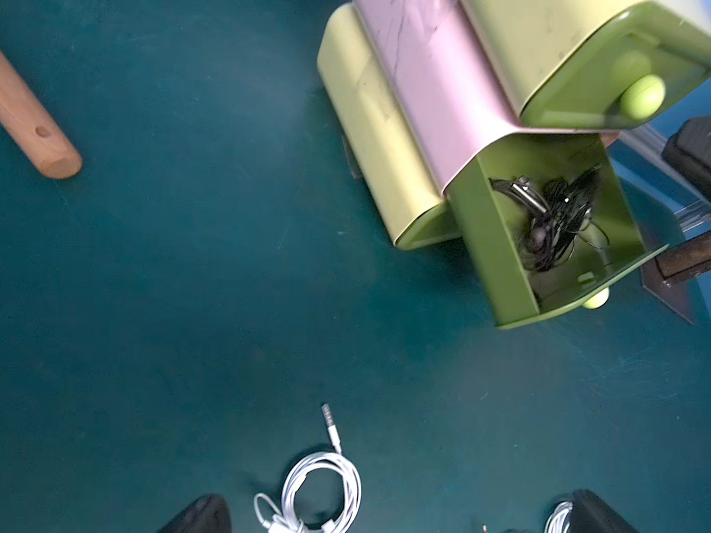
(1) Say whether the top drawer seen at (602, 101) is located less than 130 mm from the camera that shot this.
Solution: no
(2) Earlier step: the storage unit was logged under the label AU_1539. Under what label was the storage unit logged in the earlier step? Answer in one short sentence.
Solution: The storage unit was logged under the label AU_1539.
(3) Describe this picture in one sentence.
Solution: A dark green surface holds a stack of yellow and pink drawer units with one green drawer open and dark cables inside, along with a coiled white cable and a wooden handle-like rod.
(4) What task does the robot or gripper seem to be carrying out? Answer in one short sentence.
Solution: It seems to be putting coiled cables away in a drawer.
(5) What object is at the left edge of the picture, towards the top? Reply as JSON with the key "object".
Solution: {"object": "rounded wooden rod or handle with a small hole near its end"}
